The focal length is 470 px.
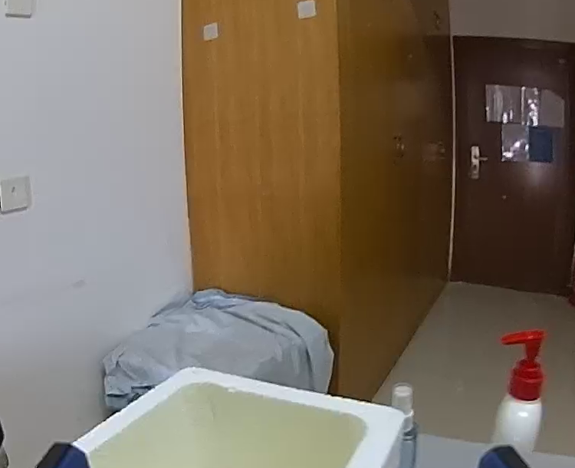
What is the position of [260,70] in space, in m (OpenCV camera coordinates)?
(-0.087, -0.544, 1.490)

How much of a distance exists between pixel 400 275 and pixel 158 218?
4.000 ft

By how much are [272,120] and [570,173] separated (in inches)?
111.33

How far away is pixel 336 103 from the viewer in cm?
139.5

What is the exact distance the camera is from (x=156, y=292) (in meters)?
1.579

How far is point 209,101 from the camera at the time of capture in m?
1.596

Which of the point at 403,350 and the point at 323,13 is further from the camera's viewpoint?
the point at 403,350

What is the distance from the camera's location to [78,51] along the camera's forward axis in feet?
3.979

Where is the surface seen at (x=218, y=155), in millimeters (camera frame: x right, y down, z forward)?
(-239, -277, 1618)

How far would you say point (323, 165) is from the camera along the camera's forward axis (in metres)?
1.449

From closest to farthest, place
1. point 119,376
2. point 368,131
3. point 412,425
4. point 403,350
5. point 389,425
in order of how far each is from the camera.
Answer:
point 389,425, point 412,425, point 119,376, point 368,131, point 403,350

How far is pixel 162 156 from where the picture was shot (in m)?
1.573

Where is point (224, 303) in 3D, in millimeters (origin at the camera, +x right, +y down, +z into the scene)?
(-220, 239, 1615)

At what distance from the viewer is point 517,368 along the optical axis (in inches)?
12.81

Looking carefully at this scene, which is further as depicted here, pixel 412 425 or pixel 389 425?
pixel 412 425

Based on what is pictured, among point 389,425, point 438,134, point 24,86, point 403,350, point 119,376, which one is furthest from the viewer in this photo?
point 438,134

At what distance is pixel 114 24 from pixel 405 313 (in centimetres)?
191.6

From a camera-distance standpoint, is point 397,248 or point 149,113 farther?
point 397,248

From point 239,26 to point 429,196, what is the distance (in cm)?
170.2

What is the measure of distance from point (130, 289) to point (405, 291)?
1.452 m

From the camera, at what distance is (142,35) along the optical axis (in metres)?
1.430

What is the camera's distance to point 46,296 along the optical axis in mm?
1171

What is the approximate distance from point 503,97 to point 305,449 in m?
3.723
